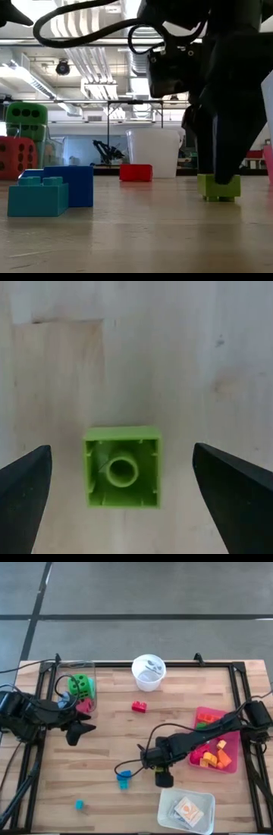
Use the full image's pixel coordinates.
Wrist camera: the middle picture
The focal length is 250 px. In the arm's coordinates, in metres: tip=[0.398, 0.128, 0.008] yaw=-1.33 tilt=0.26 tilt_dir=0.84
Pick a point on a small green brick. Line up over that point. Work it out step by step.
Small green brick: pixel (122, 467)
Where the gripper would land: (128, 458)
Gap right in the picture: about -0.003 m
Gap up in the picture: about -0.003 m
Picture right, in the arm's axes = (cos(yaw), sin(yaw)) = (cos(-1.33), sin(-1.33)) = (0.238, -0.971)
Picture up, in the arm's axes = (-sin(yaw), cos(yaw)) = (0.971, 0.238)
Move = gap right * picture right + gap up * picture up = -0.003 * (0.238, -0.971) + (-0.003) * (0.971, 0.238) = (-0.004, 0.002) m
Target = tip + move = (0.398, 0.128) + (-0.004, 0.002) = (0.394, 0.130) m
Distance to move = sqrt((-0.004)^2 + 0.002^2) = 0.004 m
Already lined up (within 0.02 m)? 0.004 < 0.02, so yes
